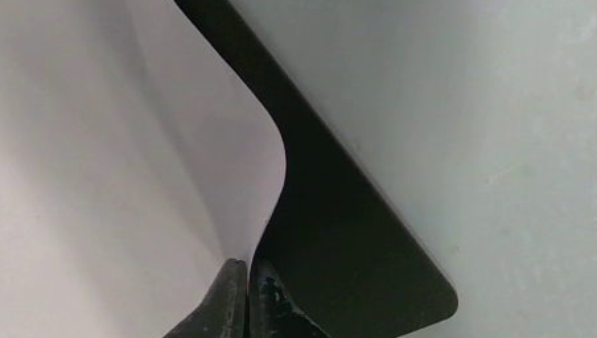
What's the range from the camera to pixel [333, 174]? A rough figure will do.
Looks like 13 cm.

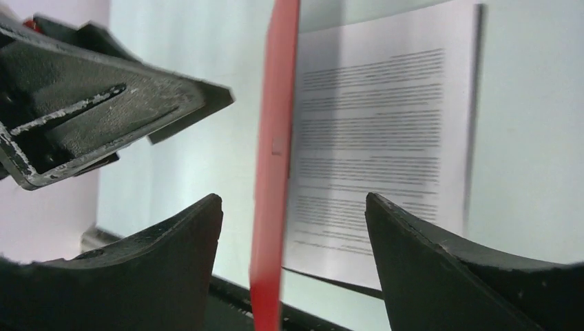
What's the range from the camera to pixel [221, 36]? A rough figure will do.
Looks like 46 cm.

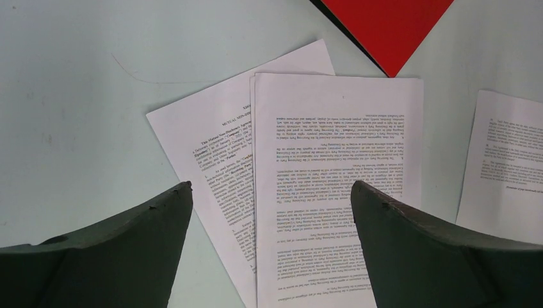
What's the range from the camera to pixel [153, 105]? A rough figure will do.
Looks like 29 cm.

